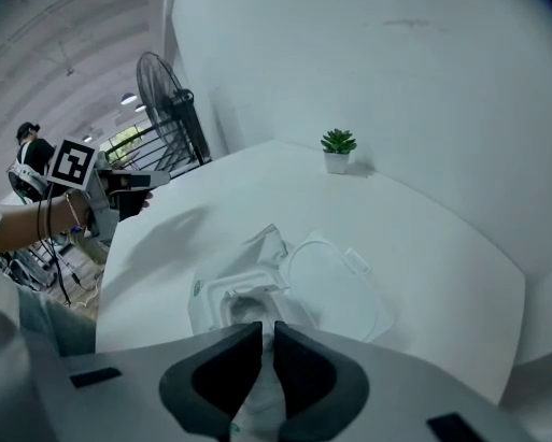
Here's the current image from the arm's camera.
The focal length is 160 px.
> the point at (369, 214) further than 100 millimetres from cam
Yes
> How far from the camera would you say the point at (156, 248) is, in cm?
24.3 centimetres
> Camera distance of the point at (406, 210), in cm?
22.9 centimetres
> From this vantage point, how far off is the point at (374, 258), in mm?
175 millimetres
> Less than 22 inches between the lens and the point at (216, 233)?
Yes
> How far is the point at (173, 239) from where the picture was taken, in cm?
25.4 centimetres
